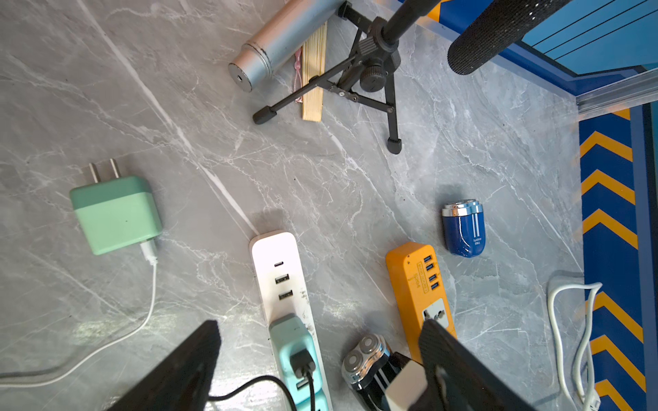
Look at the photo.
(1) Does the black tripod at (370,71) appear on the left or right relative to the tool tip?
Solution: Confirmed: right.
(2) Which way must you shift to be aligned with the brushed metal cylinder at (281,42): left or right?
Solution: I'm going with left.
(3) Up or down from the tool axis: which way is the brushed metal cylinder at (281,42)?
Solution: The gripper should go up.
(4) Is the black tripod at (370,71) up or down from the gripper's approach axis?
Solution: Go up.
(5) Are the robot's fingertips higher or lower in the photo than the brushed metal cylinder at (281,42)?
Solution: In the photo, the robot's fingertips appear lower than the brushed metal cylinder at (281,42).
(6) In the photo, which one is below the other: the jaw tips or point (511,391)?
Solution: Point (511,391) appears below the jaw tips in the photo.
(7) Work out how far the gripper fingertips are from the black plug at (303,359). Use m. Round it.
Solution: Something like 0.08 metres.
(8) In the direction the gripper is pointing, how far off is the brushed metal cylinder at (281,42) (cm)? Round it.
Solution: 18 centimetres from the fingertips.
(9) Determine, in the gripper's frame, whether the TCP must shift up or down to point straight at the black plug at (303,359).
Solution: You'd move down.
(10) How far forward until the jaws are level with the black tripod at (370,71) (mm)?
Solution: 147 millimetres or so.
